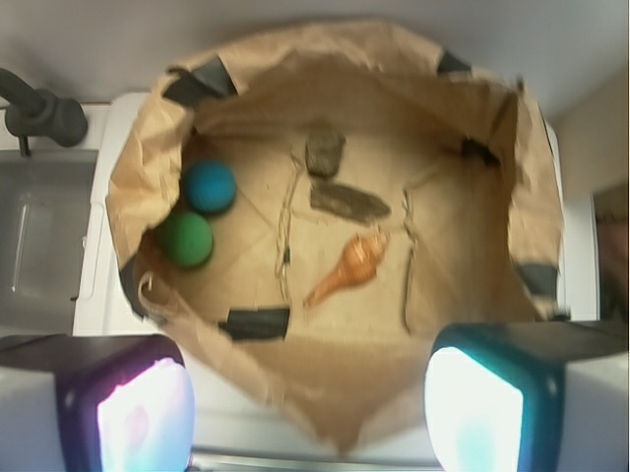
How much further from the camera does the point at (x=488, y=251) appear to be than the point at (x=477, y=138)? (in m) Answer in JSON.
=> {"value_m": 0.040}
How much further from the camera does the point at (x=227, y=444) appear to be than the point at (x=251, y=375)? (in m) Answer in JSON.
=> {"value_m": 0.112}
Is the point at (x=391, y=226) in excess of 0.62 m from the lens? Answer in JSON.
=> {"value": false}
